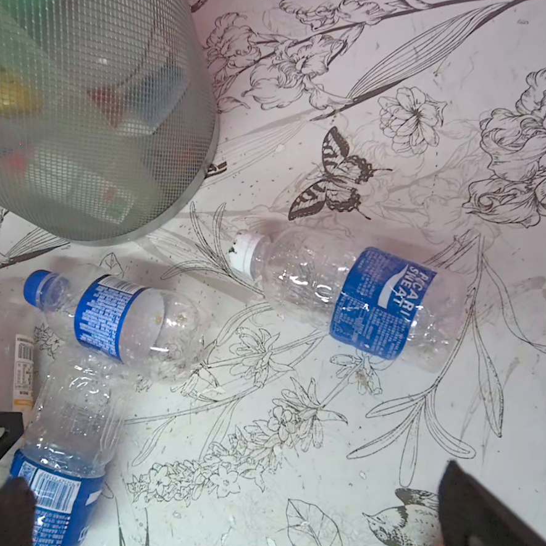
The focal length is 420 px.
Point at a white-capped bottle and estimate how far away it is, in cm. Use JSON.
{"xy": [67, 487], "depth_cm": 27.9}
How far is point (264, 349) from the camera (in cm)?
32.8
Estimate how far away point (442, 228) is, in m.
0.326
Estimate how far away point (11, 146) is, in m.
0.242
